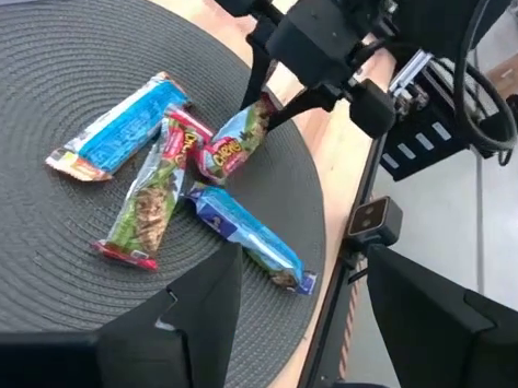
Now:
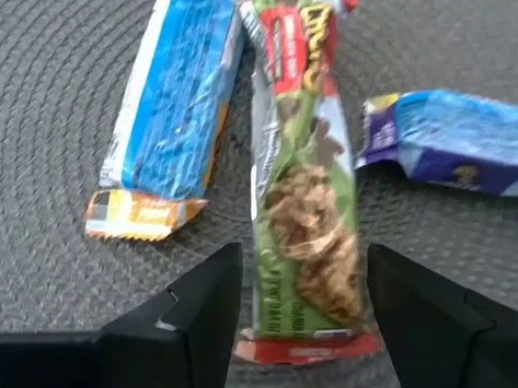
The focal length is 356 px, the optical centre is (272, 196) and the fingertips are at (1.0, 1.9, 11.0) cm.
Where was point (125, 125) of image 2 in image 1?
[94, 130]
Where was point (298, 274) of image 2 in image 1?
[138, 224]
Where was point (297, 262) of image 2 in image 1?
[139, 220]
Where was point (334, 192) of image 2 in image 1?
[166, 202]
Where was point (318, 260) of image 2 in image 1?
[148, 223]
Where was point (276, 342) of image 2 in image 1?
[114, 250]
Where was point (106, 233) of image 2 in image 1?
[54, 166]
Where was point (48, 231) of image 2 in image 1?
[21, 150]
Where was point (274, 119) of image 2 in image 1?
[155, 166]
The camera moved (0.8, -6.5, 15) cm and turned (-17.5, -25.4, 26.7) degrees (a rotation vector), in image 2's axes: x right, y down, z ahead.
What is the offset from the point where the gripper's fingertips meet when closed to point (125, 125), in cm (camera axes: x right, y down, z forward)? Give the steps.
Match in image 1: (94, 130)
Lens distortion: small
With the camera's turn undone = (94, 130) rotated by (17.5, 25.4, -26.7) degrees = (221, 77)
Parallax in x = 221 - 125 = 96 px
Pixels from centre = 221 - 272 = -51 px
Depth = (focal length × move right - pixels from centre × move ahead) / parallax = (356 × 0.8 - (-51) × 15) / 96 = (284.8 - (-765)) / 96 = 1049.8 / 96 = 10.9 cm
Right of the camera = (x - centre x) × depth / focal length = (125 - 272) × 10.9 / 356 = -4.5 cm
Down from the camera = (y - centre y) × depth / focal length = (125 - 196) × 10.9 / 356 = -2.2 cm
From the fingertips = (right, down, depth) - fingertips = (-4.5, -2.2, 10.9) - (1.0, 1.9, 11.0) = (-5.5, -4.1, -0.1) cm
Would closing now pinch that exact spot? no
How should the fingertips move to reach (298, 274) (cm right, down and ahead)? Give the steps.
Match in image 1: (138, 224)
Lens distortion: small
With the camera's turn undone = (138, 224) rotated by (17.5, 25.4, -26.7) degrees = (298, 137)
Parallax in y = 137 - 274 = -137 px
Pixels from centre = 137 - 196 = -59 px
Depth = (focal length × move down - pixels from centre × move ahead) / parallax = (356 × (-6.5) - (-59) × 15) / (-137) = (-2314 - (-885)) / (-137) = -1429 / (-137) = 10.4 cm
Right of the camera = (x - centre x) × depth / focal length = (298 - 272) × 10.4 / 356 = 0.8 cm
Down from the camera = (y - centre y) × depth / focal length = (274 - 196) × 10.4 / 356 = 2.3 cm
From the fingertips = (right, down, depth) - fingertips = (0.8, 2.3, 10.4) - (1.0, 1.9, 11.0) = (-0.2, 0.4, -0.6) cm
Would closing now pinch that exact spot? yes
